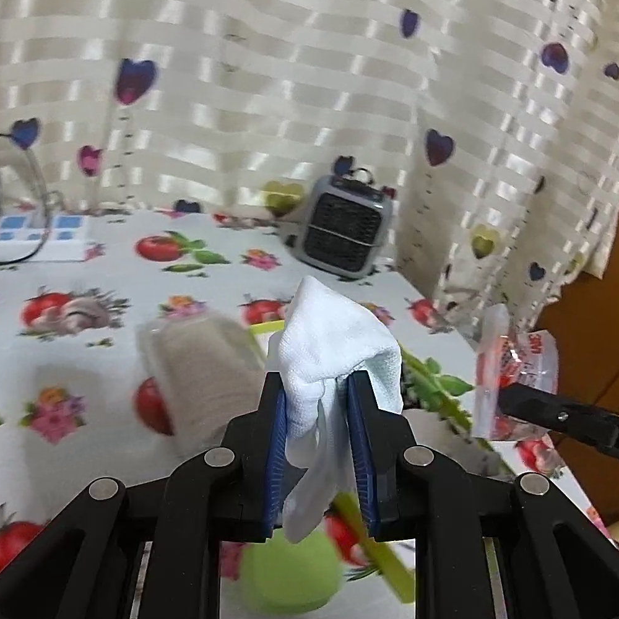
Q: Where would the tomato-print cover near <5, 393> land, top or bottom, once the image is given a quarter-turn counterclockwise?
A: bottom
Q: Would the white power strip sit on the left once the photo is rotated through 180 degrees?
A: no
